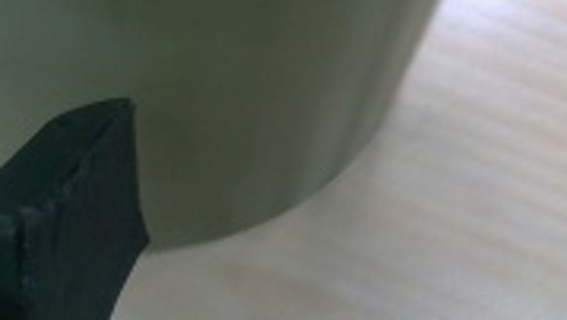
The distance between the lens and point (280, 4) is 10.4 cm.
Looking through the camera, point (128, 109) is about 9.2 cm away.
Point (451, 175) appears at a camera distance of 18.9 cm.
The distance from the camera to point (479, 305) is 17.0 cm.
